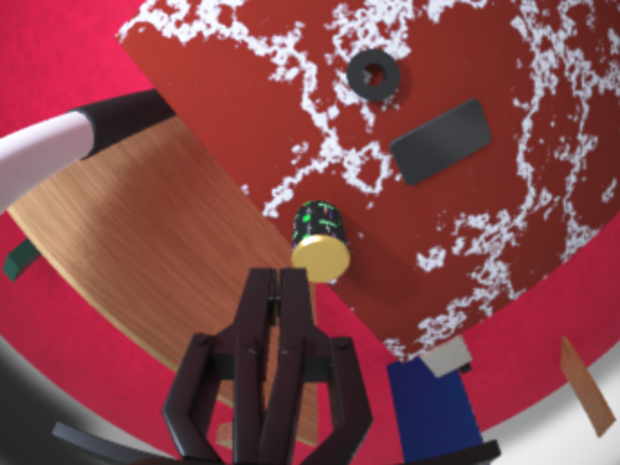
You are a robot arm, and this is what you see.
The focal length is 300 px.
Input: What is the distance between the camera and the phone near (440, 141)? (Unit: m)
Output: I'd say 0.403 m.
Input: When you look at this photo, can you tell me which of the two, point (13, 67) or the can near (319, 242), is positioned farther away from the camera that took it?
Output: Looks like point (13, 67).
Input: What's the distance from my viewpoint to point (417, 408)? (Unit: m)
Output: The camera is 1.570 m from point (417, 408).
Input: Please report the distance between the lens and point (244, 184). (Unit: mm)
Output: The depth is 444 mm.
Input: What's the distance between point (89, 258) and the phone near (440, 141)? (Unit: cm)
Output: Around 58.5 cm.
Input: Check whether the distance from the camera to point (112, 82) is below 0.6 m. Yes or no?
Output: no
